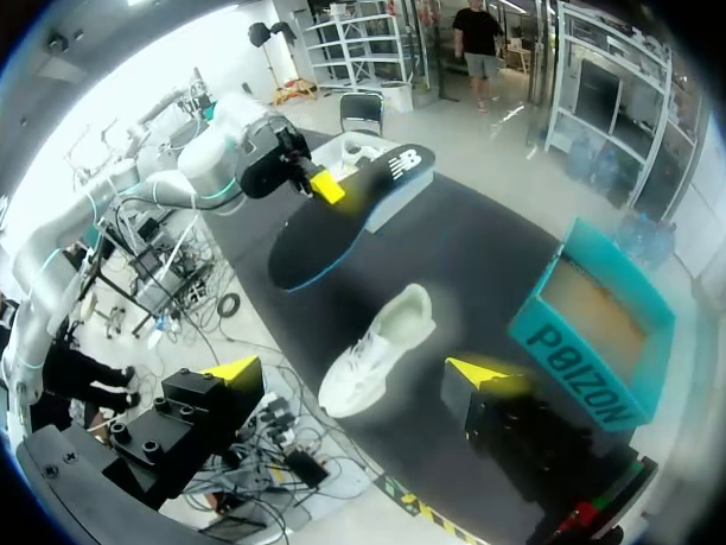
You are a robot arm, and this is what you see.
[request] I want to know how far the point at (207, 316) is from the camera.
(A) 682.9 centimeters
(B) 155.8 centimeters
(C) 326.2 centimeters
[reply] B
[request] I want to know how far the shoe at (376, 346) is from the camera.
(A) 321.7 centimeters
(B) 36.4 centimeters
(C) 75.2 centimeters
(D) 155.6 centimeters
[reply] B
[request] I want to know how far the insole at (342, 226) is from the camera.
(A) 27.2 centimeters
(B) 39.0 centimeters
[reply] A
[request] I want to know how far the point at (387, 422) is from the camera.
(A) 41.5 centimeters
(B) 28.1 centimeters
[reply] A
